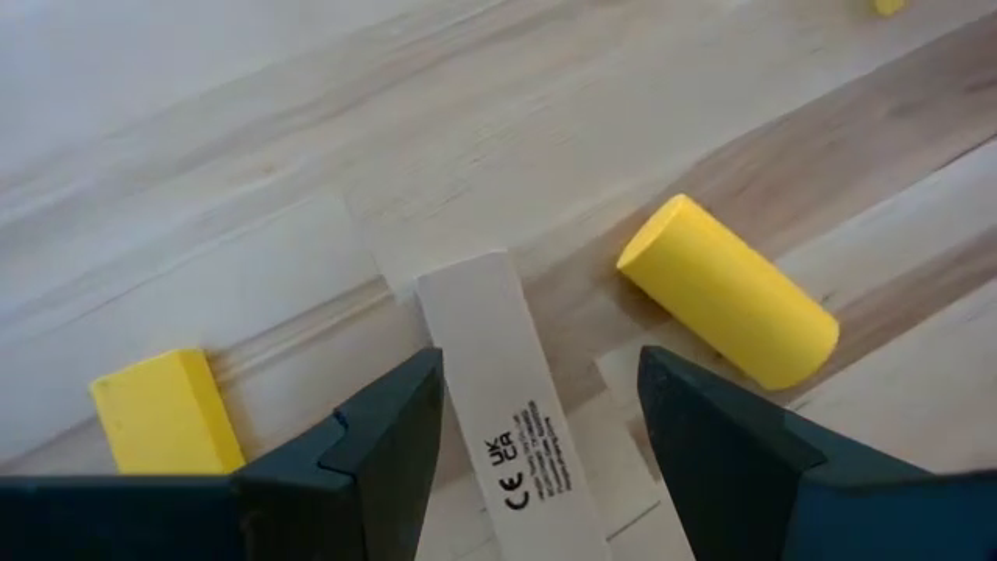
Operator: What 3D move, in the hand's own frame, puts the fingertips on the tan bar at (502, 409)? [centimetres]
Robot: left: 1.0; down: 3.4; forward: 3.7
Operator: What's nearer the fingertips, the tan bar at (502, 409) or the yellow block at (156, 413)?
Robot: tan bar
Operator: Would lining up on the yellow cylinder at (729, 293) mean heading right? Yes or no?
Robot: Yes
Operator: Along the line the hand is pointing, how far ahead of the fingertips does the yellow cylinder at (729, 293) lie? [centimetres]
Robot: 3.6
